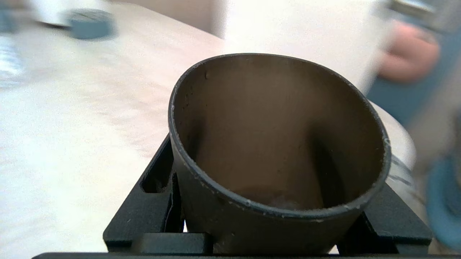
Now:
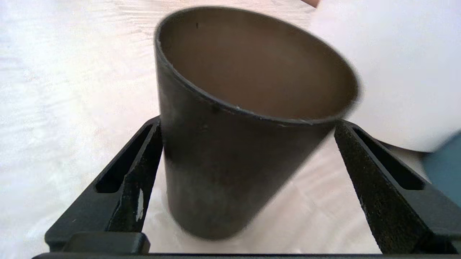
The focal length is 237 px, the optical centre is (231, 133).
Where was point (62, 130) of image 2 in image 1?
[46, 205]
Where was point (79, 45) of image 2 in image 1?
[52, 135]
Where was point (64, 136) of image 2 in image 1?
[48, 210]
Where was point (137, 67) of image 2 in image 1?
[97, 143]
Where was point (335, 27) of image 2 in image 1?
hidden
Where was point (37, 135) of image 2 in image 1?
[30, 213]
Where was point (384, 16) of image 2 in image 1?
hidden
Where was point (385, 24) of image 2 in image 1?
hidden
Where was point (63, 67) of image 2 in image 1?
[42, 157]
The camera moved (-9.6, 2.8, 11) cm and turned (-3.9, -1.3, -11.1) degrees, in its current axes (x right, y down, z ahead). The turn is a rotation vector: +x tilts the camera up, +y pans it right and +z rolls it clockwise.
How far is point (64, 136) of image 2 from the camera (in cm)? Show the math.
Same point in image 1: (48, 210)
Lens distortion: small
Corrected for the turn = (48, 210) rotated by (3.9, 1.3, 11.1) degrees = (49, 157)
Parallax in y = 157 - 136 = 21 px
Pixels from centre = 157 - 133 = 24 px
Depth = (focal length * move down - pixels from centre * move ahead) / parallax = (237 * 2.8 - 24 * 11) / 21 = (663.6 - 264) / 21 = 399.6 / 21 = 19.0 cm
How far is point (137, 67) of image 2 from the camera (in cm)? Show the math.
Same point in image 1: (97, 143)
Lens distortion: small
Corrected for the turn = (97, 143) rotated by (3.9, 1.3, 11.1) degrees = (106, 102)
Parallax in y = 102 - 67 = 35 px
Pixels from centre = 102 - 133 = -31 px
Depth = (focal length * move down - pixels from centre * move ahead) / parallax = (237 * 2.8 - (-31) * 11) / 35 = (663.6 - (-341)) / 35 = 1004.6 / 35 = 28.7 cm
